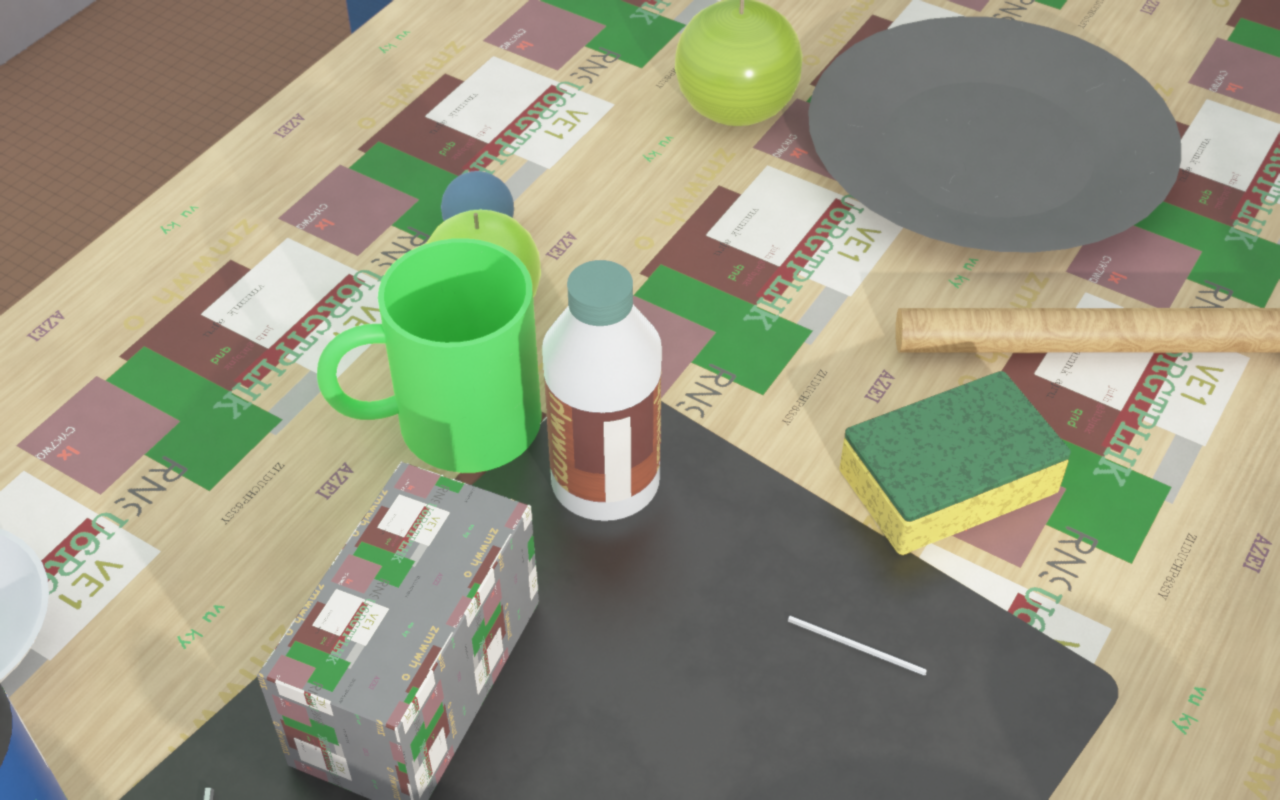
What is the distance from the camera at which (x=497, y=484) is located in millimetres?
822

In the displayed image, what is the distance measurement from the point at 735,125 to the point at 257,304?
12.51 inches

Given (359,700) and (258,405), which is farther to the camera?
(258,405)

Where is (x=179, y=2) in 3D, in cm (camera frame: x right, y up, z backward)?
(-77.5, 66.9, -266.7)

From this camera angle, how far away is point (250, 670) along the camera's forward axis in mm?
750

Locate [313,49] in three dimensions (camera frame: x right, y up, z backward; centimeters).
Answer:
(-53.2, 57.1, -258.1)

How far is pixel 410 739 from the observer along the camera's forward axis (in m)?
0.658

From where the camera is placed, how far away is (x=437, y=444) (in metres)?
0.814

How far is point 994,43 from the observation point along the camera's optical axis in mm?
1049

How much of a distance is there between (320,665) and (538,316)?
0.300 meters

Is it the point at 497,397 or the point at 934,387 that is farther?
the point at 934,387

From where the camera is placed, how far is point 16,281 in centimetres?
222.7

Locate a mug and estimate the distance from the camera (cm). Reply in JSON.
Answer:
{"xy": [451, 383], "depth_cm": 77.5}

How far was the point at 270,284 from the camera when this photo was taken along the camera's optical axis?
0.921 metres

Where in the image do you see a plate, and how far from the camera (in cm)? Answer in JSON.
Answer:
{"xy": [995, 134], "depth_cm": 100.4}

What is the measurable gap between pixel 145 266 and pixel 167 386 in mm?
99

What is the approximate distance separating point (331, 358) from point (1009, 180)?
0.440 m

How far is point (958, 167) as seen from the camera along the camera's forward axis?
0.983m

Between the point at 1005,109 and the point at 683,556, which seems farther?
the point at 1005,109
